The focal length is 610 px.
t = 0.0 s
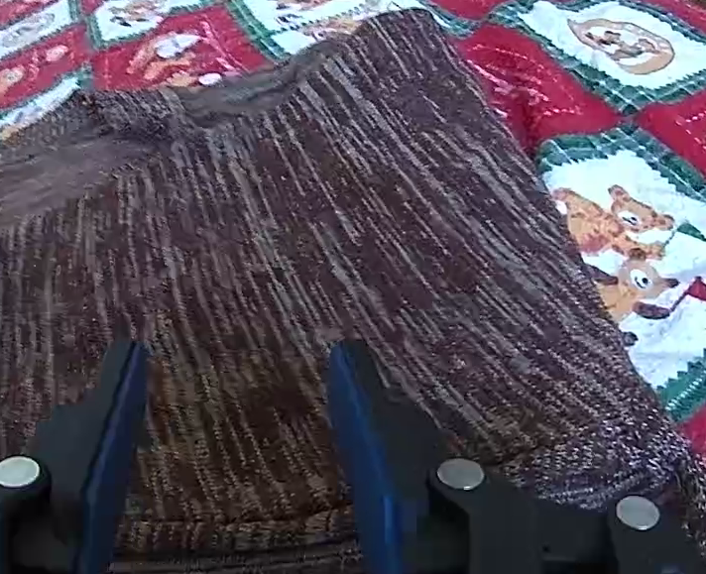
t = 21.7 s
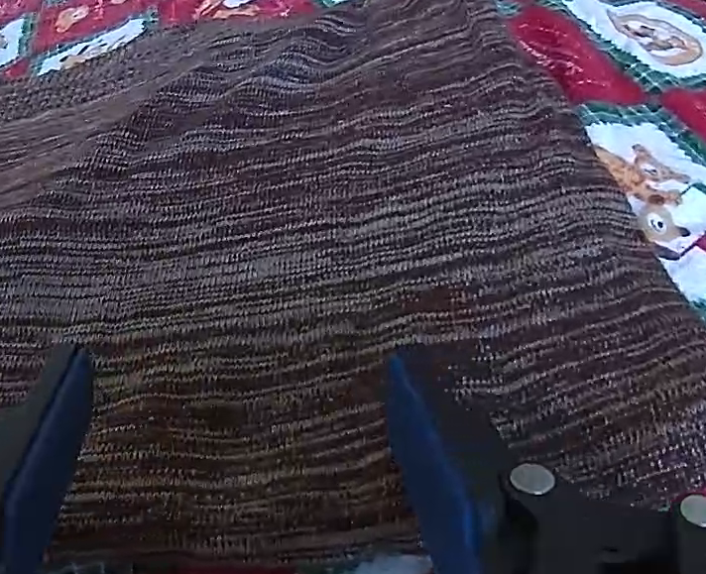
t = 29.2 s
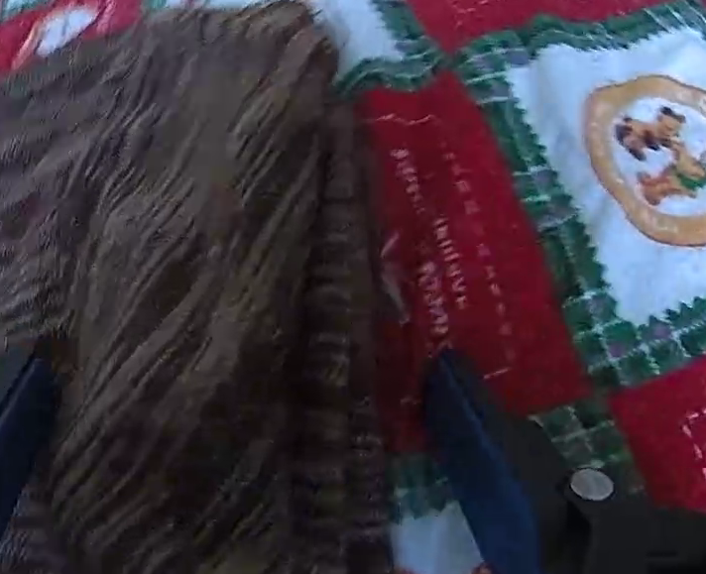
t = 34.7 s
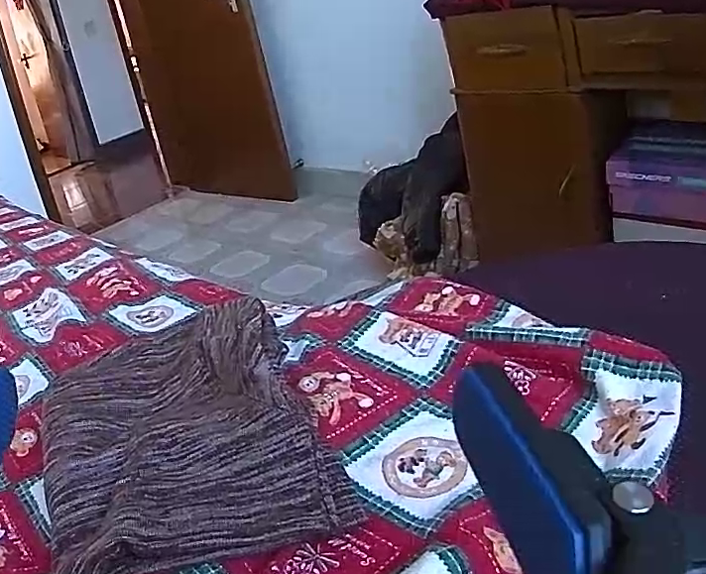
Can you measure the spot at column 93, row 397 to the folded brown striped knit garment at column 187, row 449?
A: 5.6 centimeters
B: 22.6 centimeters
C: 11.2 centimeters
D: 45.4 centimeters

C: 11.2 centimeters

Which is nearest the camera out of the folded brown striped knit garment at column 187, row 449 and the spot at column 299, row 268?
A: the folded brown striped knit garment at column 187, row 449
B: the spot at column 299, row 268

A: the folded brown striped knit garment at column 187, row 449

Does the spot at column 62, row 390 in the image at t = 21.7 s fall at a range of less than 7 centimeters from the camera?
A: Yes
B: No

B: No

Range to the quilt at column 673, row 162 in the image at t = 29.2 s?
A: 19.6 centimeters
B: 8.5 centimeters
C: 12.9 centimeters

C: 12.9 centimeters

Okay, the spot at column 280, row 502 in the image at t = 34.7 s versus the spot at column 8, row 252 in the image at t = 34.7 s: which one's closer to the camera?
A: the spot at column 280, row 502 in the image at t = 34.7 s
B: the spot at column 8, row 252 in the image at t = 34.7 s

A: the spot at column 280, row 502 in the image at t = 34.7 s

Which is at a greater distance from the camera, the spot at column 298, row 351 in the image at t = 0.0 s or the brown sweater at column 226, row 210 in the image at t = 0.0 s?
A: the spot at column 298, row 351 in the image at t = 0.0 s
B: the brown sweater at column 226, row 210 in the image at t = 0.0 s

B: the brown sweater at column 226, row 210 in the image at t = 0.0 s

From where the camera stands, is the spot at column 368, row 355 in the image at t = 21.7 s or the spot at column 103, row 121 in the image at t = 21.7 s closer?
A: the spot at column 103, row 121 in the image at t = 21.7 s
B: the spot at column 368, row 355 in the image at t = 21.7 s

B: the spot at column 368, row 355 in the image at t = 21.7 s

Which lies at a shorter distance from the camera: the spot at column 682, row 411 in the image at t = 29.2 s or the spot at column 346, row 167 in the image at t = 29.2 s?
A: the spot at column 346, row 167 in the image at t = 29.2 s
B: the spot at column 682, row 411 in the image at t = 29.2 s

B: the spot at column 682, row 411 in the image at t = 29.2 s

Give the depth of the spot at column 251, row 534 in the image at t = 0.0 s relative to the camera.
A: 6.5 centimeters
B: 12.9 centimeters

B: 12.9 centimeters

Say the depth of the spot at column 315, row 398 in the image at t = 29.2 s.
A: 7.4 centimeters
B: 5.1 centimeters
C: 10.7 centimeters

C: 10.7 centimeters

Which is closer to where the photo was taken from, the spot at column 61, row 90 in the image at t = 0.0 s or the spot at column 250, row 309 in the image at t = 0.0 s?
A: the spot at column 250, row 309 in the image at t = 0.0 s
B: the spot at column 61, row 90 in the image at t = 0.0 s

A: the spot at column 250, row 309 in the image at t = 0.0 s

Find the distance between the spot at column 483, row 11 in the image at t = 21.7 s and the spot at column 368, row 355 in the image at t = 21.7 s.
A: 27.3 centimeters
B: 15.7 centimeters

B: 15.7 centimeters

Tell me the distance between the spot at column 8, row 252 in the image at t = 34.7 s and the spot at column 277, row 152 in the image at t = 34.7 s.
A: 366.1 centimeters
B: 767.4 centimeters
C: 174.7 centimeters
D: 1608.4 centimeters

C: 174.7 centimeters

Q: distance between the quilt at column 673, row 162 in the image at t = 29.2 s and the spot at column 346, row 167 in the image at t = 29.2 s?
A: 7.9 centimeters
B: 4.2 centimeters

A: 7.9 centimeters

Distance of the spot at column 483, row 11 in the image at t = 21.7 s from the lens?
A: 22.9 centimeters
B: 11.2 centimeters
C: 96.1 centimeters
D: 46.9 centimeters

A: 22.9 centimeters

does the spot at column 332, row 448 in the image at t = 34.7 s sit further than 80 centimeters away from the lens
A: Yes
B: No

B: No

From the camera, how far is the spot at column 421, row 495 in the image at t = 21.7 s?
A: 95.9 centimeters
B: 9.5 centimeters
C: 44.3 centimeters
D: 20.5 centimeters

B: 9.5 centimeters

